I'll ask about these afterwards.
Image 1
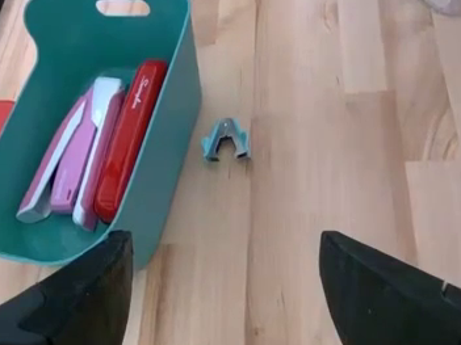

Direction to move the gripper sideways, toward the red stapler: left.
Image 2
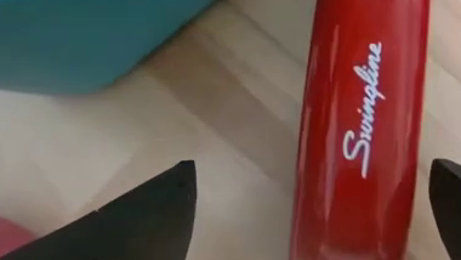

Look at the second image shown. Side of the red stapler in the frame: right.
